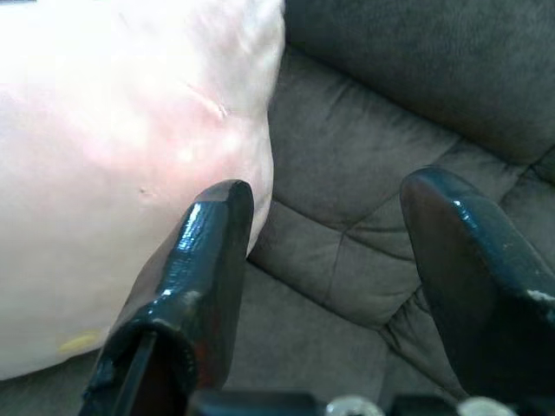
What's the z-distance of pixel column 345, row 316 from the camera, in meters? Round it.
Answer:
0.55 m
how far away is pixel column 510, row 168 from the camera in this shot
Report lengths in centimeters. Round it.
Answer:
45 cm
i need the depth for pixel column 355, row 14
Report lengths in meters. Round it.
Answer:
0.41 m
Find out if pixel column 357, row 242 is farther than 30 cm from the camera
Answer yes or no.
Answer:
yes
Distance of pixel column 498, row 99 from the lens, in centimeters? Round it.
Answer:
40 cm
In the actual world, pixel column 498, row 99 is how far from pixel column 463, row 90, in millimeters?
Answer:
39 mm
